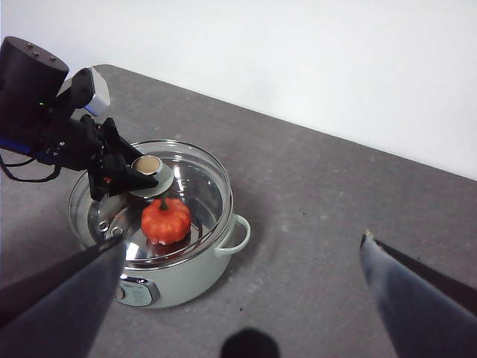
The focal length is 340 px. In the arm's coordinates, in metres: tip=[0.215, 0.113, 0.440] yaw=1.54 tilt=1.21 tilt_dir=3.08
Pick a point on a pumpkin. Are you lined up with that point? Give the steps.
Pumpkin: at (165, 220)
Going straight down, the gripper lands: below the image
Gap right in the image ≈ -0.095 m
Gap up in the image ≈ 0.270 m
Image right, in the arm's axes = (cos(yaw), sin(yaw)) = (cos(1.54), sin(1.54)) = (0.031, 1.000)
Image up, in the arm's axes = (-sin(yaw), cos(yaw)) = (-1.000, 0.031)
Move = gap right × image right + gap up × image up = -0.095 × (0.031, 1.000) + 0.270 × (-1.000, 0.031) = (-0.273, -0.087) m
Goal = tip + move = (0.215, 0.113) + (-0.273, -0.087) = (-0.058, 0.026) m
Length of the move = √((-0.273)² + (-0.087)²) = 0.287 m
Lined up (within 0.02 m)? 0.287 ≥ 0.02, so no
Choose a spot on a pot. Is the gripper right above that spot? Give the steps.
Pot: at (186, 280)
Going straight down, the gripper lands: below the image
Gap right in the image ≈ -0.049 m
Gap up in the image ≈ 0.177 m
Image right, in the arm's axes = (cos(yaw), sin(yaw)) = (cos(1.54), sin(1.54)) = (0.031, 1.000)
Image up, in the arm's axes = (-sin(yaw), cos(yaw)) = (-1.000, 0.031)
Move = gap right × image right + gap up × image up = -0.049 × (0.031, 1.000) + 0.177 × (-1.000, 0.031) = (-0.179, -0.044) m
Goal = tip + move = (0.215, 0.113) + (-0.179, -0.044) = (0.036, 0.069) m
Length of the move = √((-0.179)² + (-0.044)²) = 0.184 m
Lined up (within 0.02 m)? 0.184 ≥ 0.02, so no
